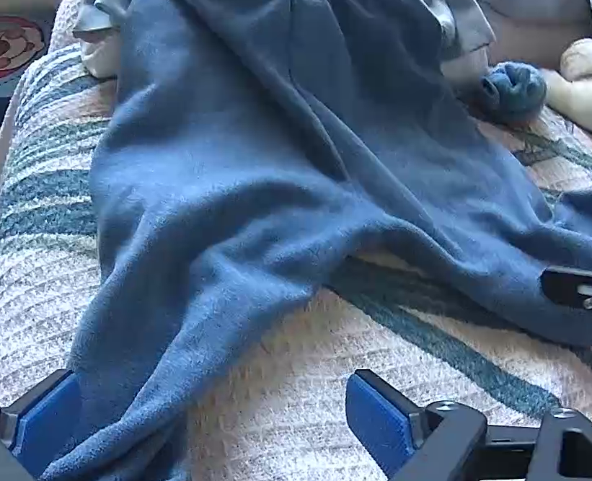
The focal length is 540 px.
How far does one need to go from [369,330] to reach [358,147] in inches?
4.02

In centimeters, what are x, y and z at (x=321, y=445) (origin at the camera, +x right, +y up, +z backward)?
(1.2, -8.2, -20.6)

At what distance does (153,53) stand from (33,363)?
181mm

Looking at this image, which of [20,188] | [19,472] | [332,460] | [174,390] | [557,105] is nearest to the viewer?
[19,472]

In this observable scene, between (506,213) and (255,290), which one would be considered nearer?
(255,290)

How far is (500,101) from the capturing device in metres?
0.375

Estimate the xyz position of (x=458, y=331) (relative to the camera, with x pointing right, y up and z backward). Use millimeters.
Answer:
(83, -45, -262)

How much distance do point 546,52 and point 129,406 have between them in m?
0.497

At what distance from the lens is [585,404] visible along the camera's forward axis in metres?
0.255

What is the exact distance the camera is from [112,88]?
0.318 meters

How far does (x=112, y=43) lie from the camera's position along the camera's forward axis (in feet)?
1.015

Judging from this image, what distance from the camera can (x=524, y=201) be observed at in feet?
1.053

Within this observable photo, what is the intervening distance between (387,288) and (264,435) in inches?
3.92

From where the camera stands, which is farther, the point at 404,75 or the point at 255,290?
the point at 404,75

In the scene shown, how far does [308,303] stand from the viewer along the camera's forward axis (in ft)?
0.806

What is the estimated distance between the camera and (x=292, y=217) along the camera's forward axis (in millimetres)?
252

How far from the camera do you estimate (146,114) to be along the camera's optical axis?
10.57 inches
